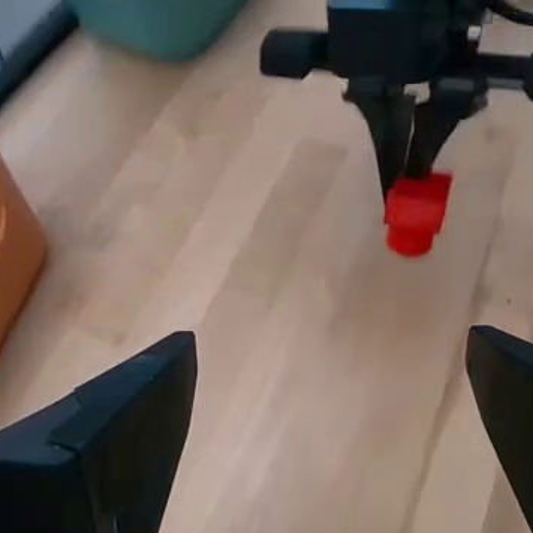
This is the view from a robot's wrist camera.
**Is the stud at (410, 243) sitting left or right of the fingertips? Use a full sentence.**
With the gripper as reference, the stud at (410, 243) sits to the right.

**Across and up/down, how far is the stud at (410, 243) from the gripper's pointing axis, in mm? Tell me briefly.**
The gripper should go 66 mm right and 25 mm down.

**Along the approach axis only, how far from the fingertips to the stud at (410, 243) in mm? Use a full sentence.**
Projected onto the approach axis, the distance from the fingertips to the stud at (410, 243) comes to 179 mm.

